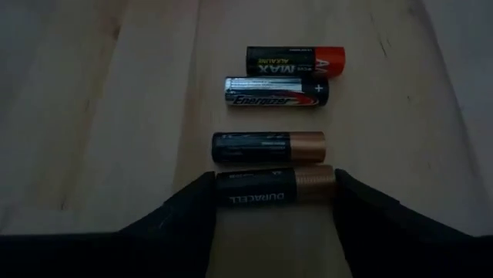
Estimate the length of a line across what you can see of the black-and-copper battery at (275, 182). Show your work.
Actual span ≈ 1.4 cm
Endpoints: (274, 168), (277, 204)
Span in the image = √((277 − 274)² + (204 − 168)²) = 36 px
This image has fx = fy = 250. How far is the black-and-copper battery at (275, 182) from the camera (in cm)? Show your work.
Depth = focal length × actual span / span in the image = 250 × 1.4 / 36 = 9.7 cm
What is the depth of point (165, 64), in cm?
13.3
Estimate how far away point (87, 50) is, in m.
0.14
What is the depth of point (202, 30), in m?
0.14
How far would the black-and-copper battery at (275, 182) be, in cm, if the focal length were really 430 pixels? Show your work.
Depth = focal length × actual span / span in the image = 430 × 1.4 / 36 = 16.7 cm
